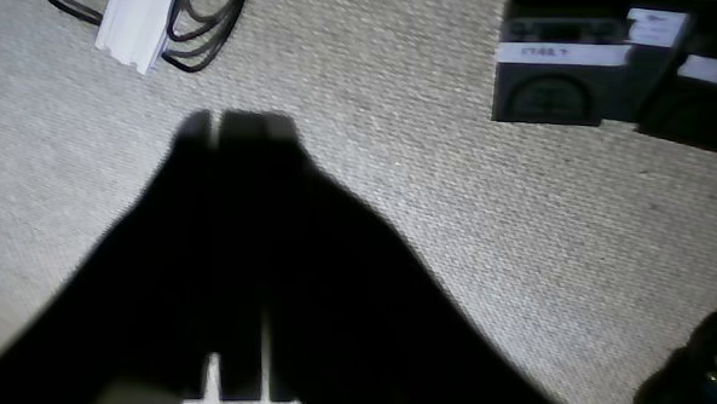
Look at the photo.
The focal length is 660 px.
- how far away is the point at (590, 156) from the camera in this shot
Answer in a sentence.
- The point at (590, 156) is at a depth of 698 mm.
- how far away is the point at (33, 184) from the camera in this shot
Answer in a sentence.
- The point at (33, 184) is at a depth of 880 mm.
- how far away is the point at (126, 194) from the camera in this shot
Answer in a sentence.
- The point at (126, 194) is at a depth of 854 mm.
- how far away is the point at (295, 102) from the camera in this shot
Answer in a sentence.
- The point at (295, 102) is at a depth of 716 mm.
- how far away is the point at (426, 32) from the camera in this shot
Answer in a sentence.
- The point at (426, 32) is at a depth of 643 mm.
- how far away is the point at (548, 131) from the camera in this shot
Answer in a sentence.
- The point at (548, 131) is at a depth of 688 mm.
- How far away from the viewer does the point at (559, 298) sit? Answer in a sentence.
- The z-distance from the camera to the point at (559, 298) is 824 mm.
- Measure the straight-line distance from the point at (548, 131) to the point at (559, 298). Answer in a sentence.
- The estimated distance from the point at (559, 298) to the point at (548, 131) is 232 mm.
